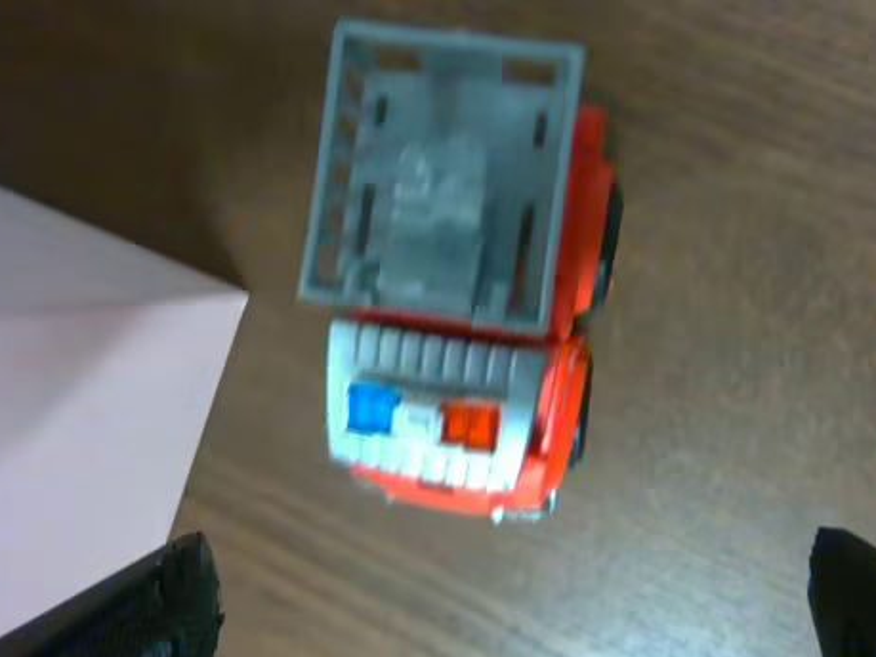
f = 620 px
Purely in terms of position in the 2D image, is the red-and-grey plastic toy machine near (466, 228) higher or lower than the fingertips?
higher
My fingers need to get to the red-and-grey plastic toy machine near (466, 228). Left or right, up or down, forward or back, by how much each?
0.00 metres to the left, 0.05 metres up and 0.02 metres forward
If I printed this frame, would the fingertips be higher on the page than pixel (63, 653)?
yes
